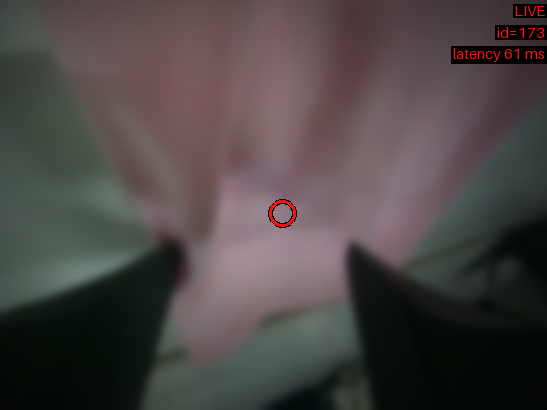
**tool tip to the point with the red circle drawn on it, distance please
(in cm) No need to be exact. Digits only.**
2

